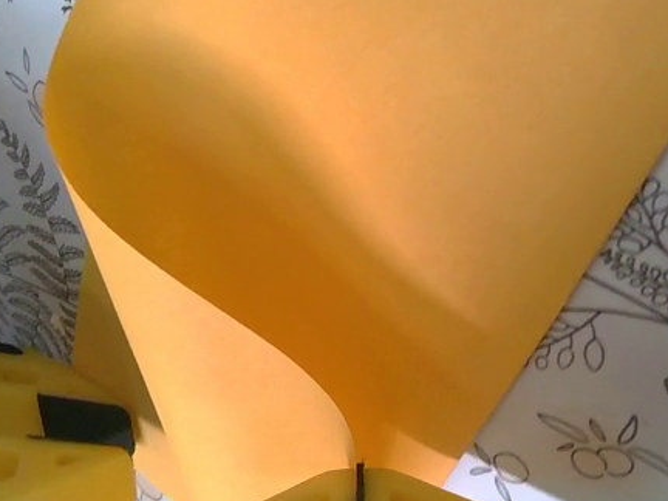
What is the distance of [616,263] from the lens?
0.077 m

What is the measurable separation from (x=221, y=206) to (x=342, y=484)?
52 millimetres

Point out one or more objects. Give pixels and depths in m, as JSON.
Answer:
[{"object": "sheet", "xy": [396, 129], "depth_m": 0.087}]

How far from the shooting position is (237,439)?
0.109 meters

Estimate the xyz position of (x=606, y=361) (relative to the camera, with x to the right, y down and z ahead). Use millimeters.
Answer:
(38, 15, 82)

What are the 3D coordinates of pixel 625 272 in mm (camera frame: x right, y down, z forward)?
(38, 3, 77)

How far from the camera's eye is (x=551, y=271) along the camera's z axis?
82 mm

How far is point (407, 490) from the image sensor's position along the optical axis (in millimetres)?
80

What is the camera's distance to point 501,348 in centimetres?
8.9

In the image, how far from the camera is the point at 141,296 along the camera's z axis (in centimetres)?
11.3

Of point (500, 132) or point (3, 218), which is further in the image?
point (3, 218)

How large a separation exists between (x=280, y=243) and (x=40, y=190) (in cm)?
7.5

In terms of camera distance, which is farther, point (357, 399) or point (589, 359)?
point (357, 399)

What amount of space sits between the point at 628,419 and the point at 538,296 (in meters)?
0.021

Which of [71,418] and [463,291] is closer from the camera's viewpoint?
[463,291]

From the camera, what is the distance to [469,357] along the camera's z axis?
9.2 cm

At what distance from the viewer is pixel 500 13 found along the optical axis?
0.076 meters

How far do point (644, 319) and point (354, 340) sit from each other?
4.4cm
